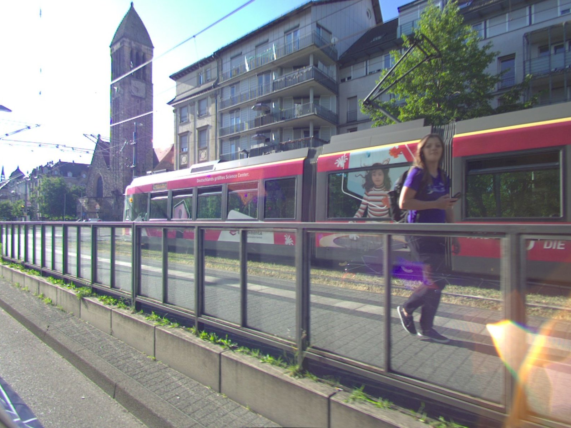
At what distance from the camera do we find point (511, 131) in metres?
6.53

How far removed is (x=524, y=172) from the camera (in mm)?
6414

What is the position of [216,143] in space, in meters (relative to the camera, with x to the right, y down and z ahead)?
(-7.36, -7.30, 37.78)

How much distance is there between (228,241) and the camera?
1185 cm

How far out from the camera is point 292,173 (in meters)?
10.0

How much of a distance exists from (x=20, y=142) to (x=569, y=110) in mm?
25731

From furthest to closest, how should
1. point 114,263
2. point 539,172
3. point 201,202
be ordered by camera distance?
point 201,202 → point 114,263 → point 539,172

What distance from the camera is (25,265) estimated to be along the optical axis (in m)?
7.10

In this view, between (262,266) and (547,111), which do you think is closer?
(547,111)

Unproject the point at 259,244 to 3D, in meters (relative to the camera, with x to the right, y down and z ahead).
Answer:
(-0.78, 0.90, 10.87)

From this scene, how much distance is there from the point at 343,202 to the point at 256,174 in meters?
3.33

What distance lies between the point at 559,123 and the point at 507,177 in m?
1.14

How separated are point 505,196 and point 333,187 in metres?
3.84

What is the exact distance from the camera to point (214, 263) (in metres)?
10.9

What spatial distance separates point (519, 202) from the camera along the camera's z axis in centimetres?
638

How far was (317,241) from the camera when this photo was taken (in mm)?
9363

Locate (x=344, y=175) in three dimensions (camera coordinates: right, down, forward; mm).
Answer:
(1458, -929, 8872)

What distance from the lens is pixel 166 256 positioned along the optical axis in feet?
43.2

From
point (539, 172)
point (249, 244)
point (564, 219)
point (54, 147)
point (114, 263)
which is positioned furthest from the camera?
point (54, 147)

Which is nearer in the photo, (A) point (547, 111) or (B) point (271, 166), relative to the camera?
(A) point (547, 111)

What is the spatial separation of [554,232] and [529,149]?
5909 mm

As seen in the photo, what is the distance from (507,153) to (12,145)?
2619 cm
